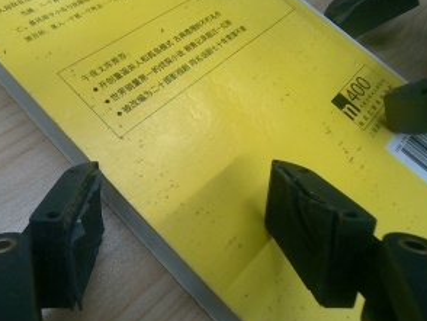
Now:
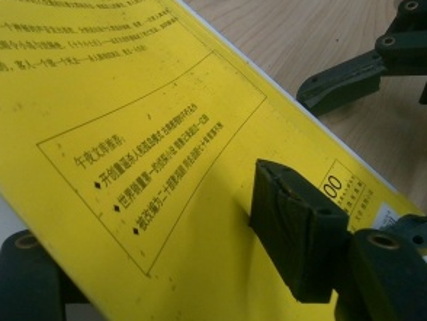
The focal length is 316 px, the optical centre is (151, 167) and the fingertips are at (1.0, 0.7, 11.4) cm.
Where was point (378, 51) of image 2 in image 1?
out of view
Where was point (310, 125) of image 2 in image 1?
[338, 35]
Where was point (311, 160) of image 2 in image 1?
[338, 62]
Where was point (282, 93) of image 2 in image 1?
[309, 7]
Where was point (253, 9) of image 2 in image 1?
out of view
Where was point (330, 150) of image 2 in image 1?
[359, 57]
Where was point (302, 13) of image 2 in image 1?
out of view
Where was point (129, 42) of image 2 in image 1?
out of view
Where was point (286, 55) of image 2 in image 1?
out of view
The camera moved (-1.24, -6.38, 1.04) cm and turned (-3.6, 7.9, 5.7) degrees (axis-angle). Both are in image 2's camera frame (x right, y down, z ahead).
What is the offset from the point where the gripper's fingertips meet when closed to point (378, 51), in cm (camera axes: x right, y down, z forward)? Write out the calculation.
Match in image 1: out of view, so can't triangulate
Depth by eye ≈ 15.0 cm
Right of the camera ≈ 10.9 cm
Down from the camera ≈ -5.6 cm
From the fingertips = (right, down, depth) − fingertips = (10.9, -5.6, 15.0) − (1.0, 0.7, 11.4) = (9.9, -6.3, 3.6) cm
Would the fingertips close on that exact spot? no
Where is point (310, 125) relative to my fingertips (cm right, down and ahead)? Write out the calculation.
Match in image 1: (338, 35)
Lens distortion: small
Without the rotation = (338, 35) rotated by (3.6, -7.9, -5.7) degrees = (274, 5)
Shift in y = 5 − 125 = -120 px
Pixels from centre = 5 − 167 = -162 px
Depth = (focal length × move down − pixels from centre × move ahead) / shift = (316 × (-6.38) − (-162) × 1.04) / (-120) = (-2016.08 − (-168.48)) / (-120) = -1847.6 / (-120) = 15.4 cm
Right of the camera = (x − centre x) × depth / focal length = (310 − 151) × 15.4 / 316 = 7.7 cm
Down from the camera = (y − centre y) × depth / focal length = (125 − 167) × 15.4 / 316 = -2.0 cm
From the fingertips = (right, down, depth) − fingertips = (7.7, -2.0, 15.4) − (1.0, 0.7, 11.4) = (6.7, -2.7, 4.0) cm
Would the fingertips close on that exact spot? no
